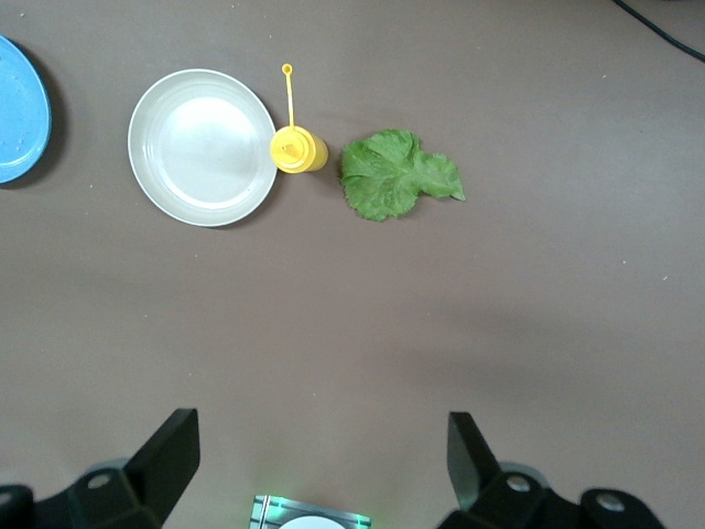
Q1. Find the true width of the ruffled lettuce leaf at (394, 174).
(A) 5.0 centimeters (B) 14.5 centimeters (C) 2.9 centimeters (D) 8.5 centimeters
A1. B

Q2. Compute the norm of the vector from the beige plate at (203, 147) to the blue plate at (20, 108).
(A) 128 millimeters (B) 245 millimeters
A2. B

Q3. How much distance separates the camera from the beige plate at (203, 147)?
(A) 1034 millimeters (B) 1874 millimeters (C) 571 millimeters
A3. C

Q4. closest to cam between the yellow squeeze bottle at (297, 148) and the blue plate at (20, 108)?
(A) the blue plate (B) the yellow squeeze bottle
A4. B

